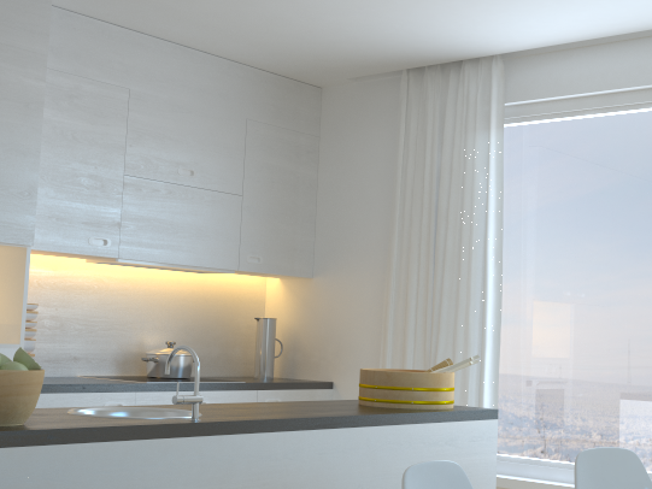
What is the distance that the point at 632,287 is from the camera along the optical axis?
5059 mm

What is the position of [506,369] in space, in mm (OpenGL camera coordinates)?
(938, -647, -5492)

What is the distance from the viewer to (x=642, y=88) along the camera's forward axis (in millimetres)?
5061

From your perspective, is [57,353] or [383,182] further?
[383,182]

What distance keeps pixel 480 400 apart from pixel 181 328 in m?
1.79

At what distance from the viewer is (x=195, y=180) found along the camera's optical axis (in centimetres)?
570

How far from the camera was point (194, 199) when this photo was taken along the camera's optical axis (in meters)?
5.69

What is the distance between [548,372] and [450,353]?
1.71 ft

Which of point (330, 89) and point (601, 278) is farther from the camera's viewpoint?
point (330, 89)

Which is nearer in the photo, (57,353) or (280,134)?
(57,353)

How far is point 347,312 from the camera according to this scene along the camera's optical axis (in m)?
6.14

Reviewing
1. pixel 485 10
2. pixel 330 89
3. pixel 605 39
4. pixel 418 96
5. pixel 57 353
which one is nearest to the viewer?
pixel 485 10

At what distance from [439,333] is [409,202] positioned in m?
0.76

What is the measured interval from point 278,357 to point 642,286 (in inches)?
93.0

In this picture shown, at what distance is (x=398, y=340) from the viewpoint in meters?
5.78

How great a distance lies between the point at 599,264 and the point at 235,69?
226 centimetres

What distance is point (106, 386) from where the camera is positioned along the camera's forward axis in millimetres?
5009

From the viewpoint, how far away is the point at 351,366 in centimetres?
608

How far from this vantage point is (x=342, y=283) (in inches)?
244

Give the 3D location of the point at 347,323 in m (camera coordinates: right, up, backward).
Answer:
(0.13, -0.45, -6.13)

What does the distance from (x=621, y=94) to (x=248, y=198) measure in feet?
6.91

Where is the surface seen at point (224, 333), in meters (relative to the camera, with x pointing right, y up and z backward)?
(-0.59, -0.52, -6.35)

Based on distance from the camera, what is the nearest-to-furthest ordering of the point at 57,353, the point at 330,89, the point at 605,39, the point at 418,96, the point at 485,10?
the point at 485,10
the point at 605,39
the point at 57,353
the point at 418,96
the point at 330,89
